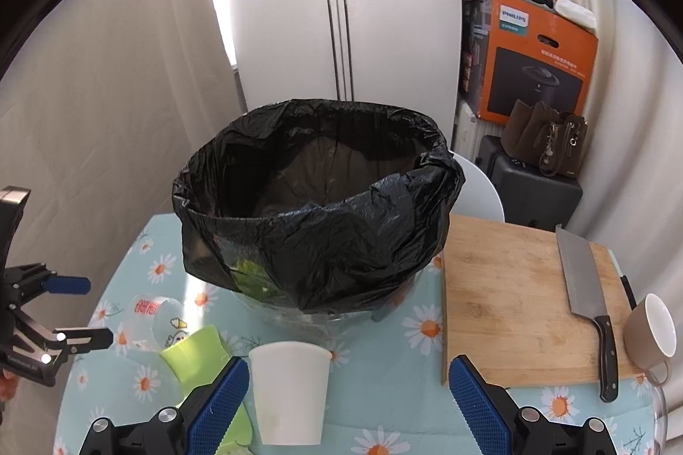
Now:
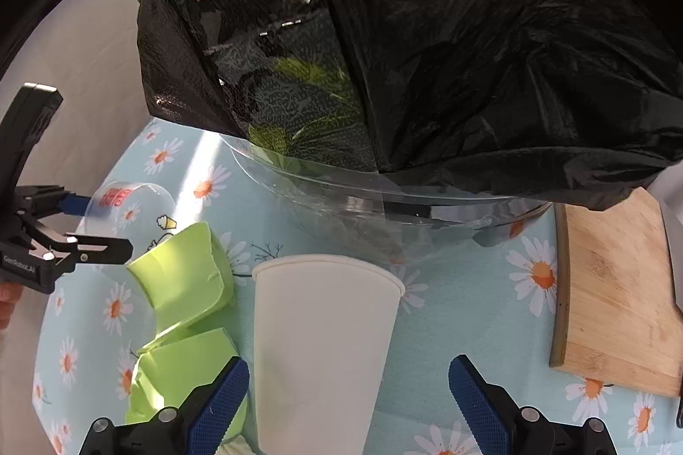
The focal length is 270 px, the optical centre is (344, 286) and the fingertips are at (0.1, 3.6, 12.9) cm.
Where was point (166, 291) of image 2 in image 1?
[188, 369]
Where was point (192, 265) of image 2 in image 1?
[205, 352]
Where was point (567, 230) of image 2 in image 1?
[446, 293]
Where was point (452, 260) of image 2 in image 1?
[361, 332]
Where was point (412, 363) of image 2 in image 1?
[346, 395]
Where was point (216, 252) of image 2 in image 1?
[223, 343]
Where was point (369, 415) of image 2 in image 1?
[320, 426]
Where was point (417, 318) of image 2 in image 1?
[345, 369]
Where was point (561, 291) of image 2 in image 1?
[444, 335]
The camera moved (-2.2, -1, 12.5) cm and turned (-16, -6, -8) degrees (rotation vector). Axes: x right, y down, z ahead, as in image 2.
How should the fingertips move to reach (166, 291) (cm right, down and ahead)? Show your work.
Match in image 1: (188, 369)
Lens distortion: too large to triangulate
Depth ≈ 18.1 cm
Right of the camera ≈ -14.2 cm
Down from the camera ≈ 0.4 cm
Offset = (right, down, depth) - fingertips = (-14.2, 0.4, 18.1) - (0.1, 3.6, 12.9) = (-14.3, -3.2, 5.2) cm
Between the fingers? no
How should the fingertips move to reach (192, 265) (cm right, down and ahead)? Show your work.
Match in image 1: (205, 352)
Lens distortion: too large to triangulate
Depth ≈ 17.0 cm
Right of the camera ≈ -10.9 cm
Down from the camera ≈ -1.5 cm
Offset = (right, down, depth) - fingertips = (-10.9, -1.5, 17.0) - (0.1, 3.6, 12.9) = (-11.0, -5.1, 4.1) cm
Between the fingers? no
